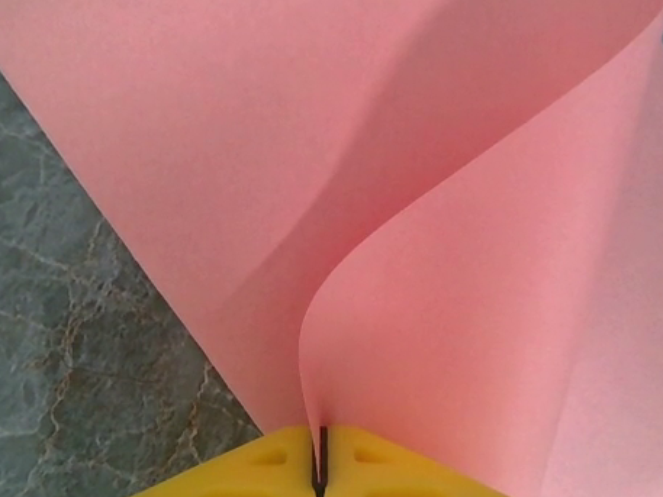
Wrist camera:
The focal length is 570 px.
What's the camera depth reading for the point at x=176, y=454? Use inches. About 3.7 inches
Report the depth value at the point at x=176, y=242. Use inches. About 3.5 inches
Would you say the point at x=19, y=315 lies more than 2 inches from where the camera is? Yes
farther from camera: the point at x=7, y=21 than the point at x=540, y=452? No
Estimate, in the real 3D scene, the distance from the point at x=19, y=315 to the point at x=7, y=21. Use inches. About 1.7 inches
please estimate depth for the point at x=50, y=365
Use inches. About 3.5 inches
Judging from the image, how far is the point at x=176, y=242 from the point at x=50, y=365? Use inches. About 1.1 inches
